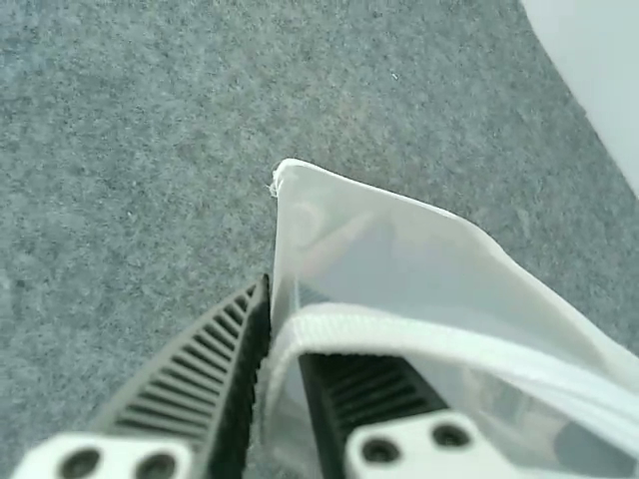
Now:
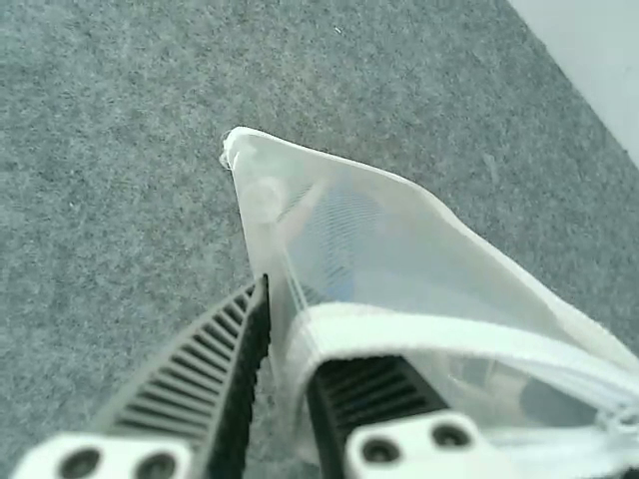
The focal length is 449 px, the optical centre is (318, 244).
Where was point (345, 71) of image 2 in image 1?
[397, 115]
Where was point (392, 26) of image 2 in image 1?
[445, 78]
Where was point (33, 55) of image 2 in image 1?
[113, 69]
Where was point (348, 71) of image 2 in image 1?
[400, 115]
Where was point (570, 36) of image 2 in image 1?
[611, 105]
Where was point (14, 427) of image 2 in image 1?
[46, 424]
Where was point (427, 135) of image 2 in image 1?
[467, 184]
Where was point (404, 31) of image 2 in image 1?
[456, 83]
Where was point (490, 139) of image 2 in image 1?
[526, 194]
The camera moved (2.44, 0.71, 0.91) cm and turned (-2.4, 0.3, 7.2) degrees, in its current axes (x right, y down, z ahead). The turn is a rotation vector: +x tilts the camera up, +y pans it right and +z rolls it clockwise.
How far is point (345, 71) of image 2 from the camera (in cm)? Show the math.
Same point in image 1: (397, 115)
Lens distortion: small
With the camera's turn undone = (397, 115) rotated by (2.4, -0.3, -7.2) degrees = (377, 86)
Shift in x = 377 - 345 = 32 px
Pixels from centre = 377 - 318 = 59 px
Depth = (focal length × move right - pixels from centre × move ahead) / shift = (449 × 2.44 - 59 × 0.91) / 32 = (1095.56 - 53.69) / 32 = 1041.87 / 32 = 32.6 cm
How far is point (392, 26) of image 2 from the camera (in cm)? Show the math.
Same point in image 1: (445, 78)
Lens distortion: small
With the camera's turn undone = (445, 78) rotated by (2.4, -0.3, -7.2) degrees = (421, 42)
Shift in x = 421 - 392 = 29 px
Pixels from centre = 421 - 318 = 103 px
Depth = (focal length × move right - pixels from centre × move ahead) / shift = (449 × 2.44 - 103 × 0.91) / 29 = (1095.56 - 93.73) / 29 = 1001.83 / 29 = 34.5 cm
